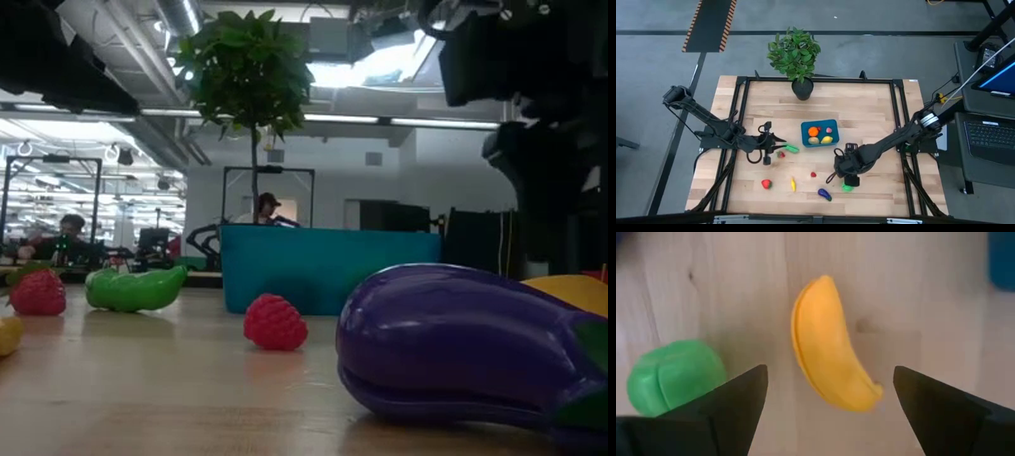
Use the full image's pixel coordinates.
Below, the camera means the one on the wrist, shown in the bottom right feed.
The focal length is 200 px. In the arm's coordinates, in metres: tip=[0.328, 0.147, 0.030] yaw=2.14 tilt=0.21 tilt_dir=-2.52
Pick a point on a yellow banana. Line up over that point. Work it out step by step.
Yellow banana: at (828, 344)
Going straight down, the gripper lands at: (832, 372)
Offset right in the image ~ -0.003 m
Offset up in the image ~ 0.016 m
Image right, in the arm's axes = (cos(yaw), sin(yaw)) = (cos(2.14), sin(2.14)) = (-0.539, 0.842)
Image up, in the arm's axes = (-sin(yaw), cos(yaw)) = (-0.842, -0.539)
Move = offset right * image right + offset up * image up = -0.003 * (-0.539, 0.842) + 0.016 * (-0.842, -0.539) = (-0.012, -0.011) m
Goal = tip + move = (0.328, 0.147) + (-0.012, -0.011) = (0.316, 0.136) m
Length of the move = sqrt((-0.012)**2 + (-0.011)**2) = 0.016 m
Lined up to begin with (within 0.02 m)? 0.016 < 0.02, so yes
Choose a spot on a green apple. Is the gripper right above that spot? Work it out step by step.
Green apple: at (675, 375)
Going straight down, the gripper lands at: (832, 372)
Offset right in the image ~ -0.084 m
Offset up in the image ~ 0.002 m
Image right, in the arm's axes = (cos(yaw), sin(yaw)) = (cos(2.14), sin(2.14)) = (-0.539, 0.842)
Image up, in the arm's axes = (-sin(yaw), cos(yaw)) = (-0.842, -0.539)
Move = offset right * image right + offset up * image up = -0.084 * (-0.539, 0.842) + 0.002 * (-0.842, -0.539) = (0.044, -0.072) m
Goal = tip + move = (0.328, 0.147) + (0.044, -0.072) = (0.372, 0.075) m
Length of the move = sqrt(0.044**2 + (-0.072)**2) = 0.084 m
Lined up (within 0.02 m)? 0.084 >= 0.02, so no
